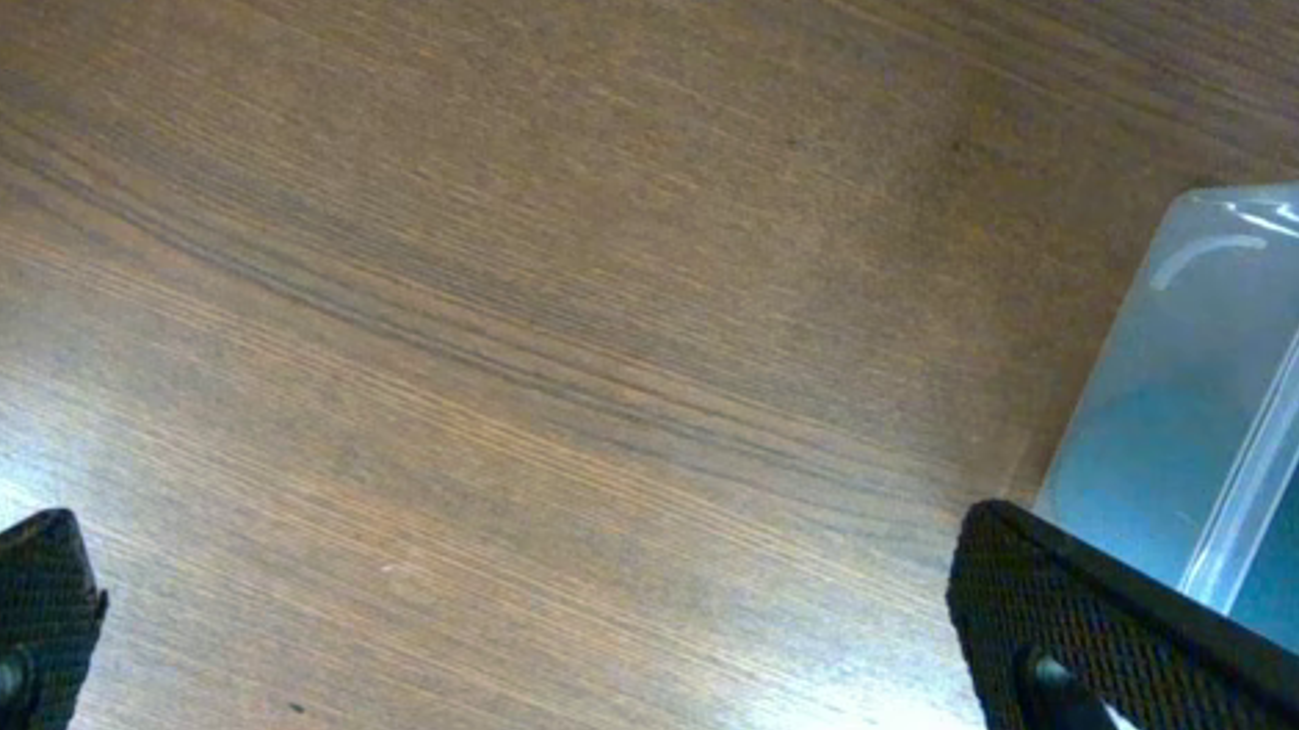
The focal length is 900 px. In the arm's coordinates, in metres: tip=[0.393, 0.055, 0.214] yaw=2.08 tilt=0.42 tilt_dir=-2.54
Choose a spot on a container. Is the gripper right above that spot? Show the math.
Container: at (1234, 465)
Where the gripper would land: (553, 307)
Gap right in the image ≈ 0.164 m
Gap up in the image ≈ -0.025 m
Image right, in the arm's axes = (cos(yaw), sin(yaw)) = (cos(2.08), sin(2.08)) = (-0.487, 0.873)
Image up, in the arm's axes = (-sin(yaw), cos(yaw)) = (-0.873, -0.487)
Move = gap right × image right + gap up × image up = 0.164 × (-0.487, 0.873) + (-0.025) × (-0.873, -0.487) = (-0.058, 0.155) m
New position = tip + move = (0.393, 0.055) + (-0.058, 0.155) = (0.335, 0.210) m
Distance to move = √((-0.058)² + 0.155²) = 0.165 m
Lined up (within 0.02 m)? 0.165 ≥ 0.02, so no
